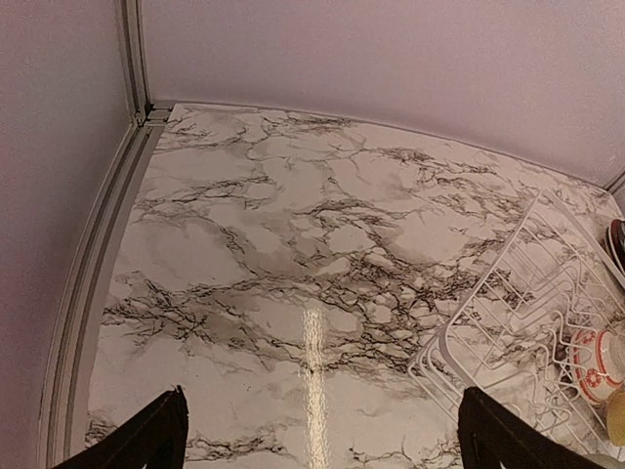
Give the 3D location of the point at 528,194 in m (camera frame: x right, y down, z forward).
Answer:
(0.404, -0.088, 0.542)

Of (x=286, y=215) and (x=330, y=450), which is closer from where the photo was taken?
(x=330, y=450)

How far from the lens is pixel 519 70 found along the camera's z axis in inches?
17.91

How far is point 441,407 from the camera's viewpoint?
11.70 inches

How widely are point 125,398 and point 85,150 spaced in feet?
1.002

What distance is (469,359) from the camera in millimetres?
335

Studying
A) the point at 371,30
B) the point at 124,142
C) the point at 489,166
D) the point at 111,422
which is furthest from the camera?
the point at 489,166

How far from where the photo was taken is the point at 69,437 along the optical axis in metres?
0.206

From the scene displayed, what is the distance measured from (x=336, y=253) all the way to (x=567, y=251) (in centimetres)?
44.6

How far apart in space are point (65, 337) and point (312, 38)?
0.502 m

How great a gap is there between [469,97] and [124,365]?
0.638 m

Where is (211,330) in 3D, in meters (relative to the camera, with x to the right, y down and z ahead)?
(-0.103, 0.086, 0.298)

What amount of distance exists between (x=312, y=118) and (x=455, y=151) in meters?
0.267

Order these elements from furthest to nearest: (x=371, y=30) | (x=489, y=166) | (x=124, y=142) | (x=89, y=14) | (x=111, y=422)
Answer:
1. (x=489, y=166)
2. (x=124, y=142)
3. (x=371, y=30)
4. (x=89, y=14)
5. (x=111, y=422)

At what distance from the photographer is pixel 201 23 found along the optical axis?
1.265ft

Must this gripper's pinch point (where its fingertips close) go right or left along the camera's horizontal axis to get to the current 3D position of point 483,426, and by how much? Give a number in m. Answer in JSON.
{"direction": "right", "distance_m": 0.045}

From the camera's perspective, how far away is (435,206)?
1.496 feet

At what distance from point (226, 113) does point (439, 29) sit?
1.173ft

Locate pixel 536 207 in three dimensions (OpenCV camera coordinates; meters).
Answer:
(0.411, -0.063, 0.528)

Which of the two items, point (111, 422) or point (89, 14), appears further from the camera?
point (89, 14)

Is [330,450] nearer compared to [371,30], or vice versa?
[330,450]

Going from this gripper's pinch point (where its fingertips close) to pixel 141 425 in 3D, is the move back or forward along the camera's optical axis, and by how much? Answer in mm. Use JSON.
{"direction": "back", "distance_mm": 25}

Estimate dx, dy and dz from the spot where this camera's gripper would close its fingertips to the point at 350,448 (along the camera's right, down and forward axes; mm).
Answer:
(28, 138, 168)

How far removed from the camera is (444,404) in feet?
0.986

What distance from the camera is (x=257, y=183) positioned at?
1.349ft

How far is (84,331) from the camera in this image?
0.271 m

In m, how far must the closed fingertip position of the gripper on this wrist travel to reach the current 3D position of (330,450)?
0.214
